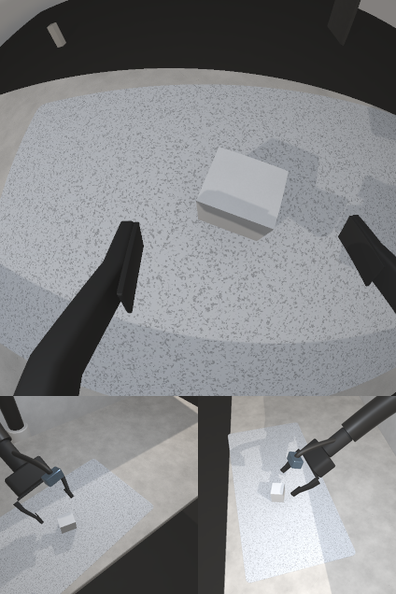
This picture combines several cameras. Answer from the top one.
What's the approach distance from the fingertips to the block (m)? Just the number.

0.029

